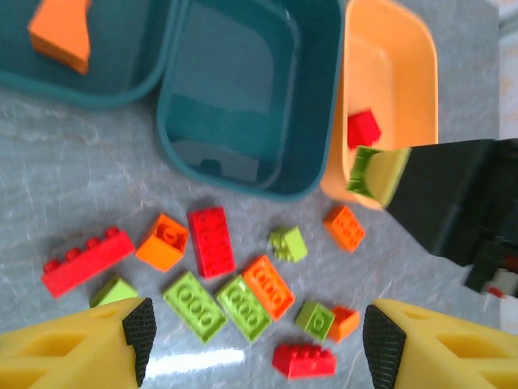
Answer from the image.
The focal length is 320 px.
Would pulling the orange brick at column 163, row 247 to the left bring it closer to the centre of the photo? no
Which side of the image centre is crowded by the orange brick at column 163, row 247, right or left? left
